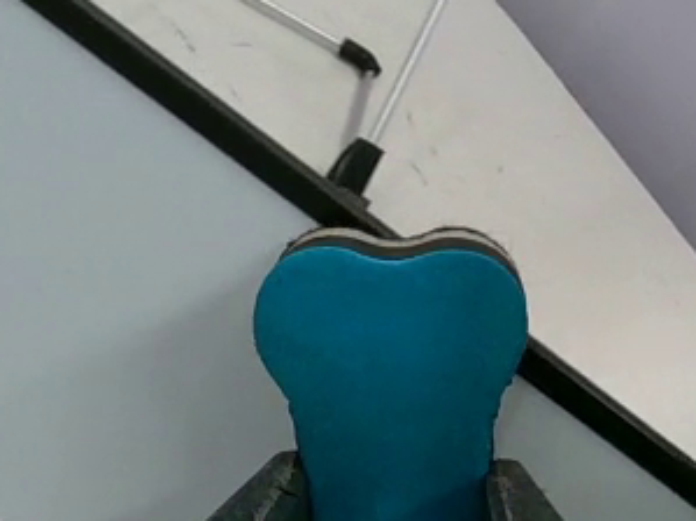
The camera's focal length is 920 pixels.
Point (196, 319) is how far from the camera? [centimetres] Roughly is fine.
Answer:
Maybe 15 cm.
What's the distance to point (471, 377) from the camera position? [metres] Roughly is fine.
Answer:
Roughly 0.13 m.
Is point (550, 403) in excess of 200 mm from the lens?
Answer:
No
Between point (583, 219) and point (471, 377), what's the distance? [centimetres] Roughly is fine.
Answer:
The distance is about 43 cm.
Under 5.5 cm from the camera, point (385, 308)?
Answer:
No
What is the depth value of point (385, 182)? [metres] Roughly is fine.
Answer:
Close to 0.47 m.
